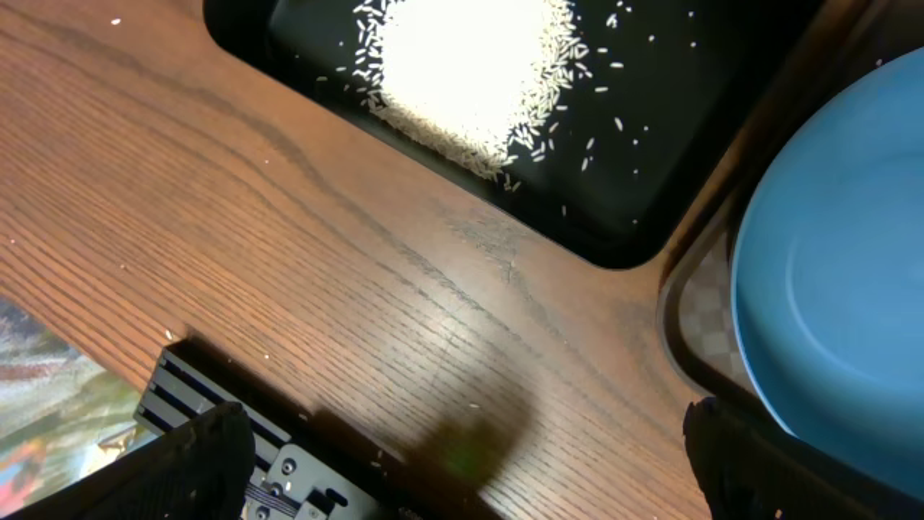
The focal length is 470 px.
Question: Please estimate how far the black tray at [685, 88] lies ahead of the gripper tips along its pointing axis.
Answer: Approx. 18.7 centimeters.

Question: Give the vertical distance between the gripper's pointing direction and the black tray at [685, 88] in the hand-mounted camera view.
Answer: Up 4.6 centimeters.

Question: Is the black tray at [685, 88] left or right of the robot hand?
Answer: Right.

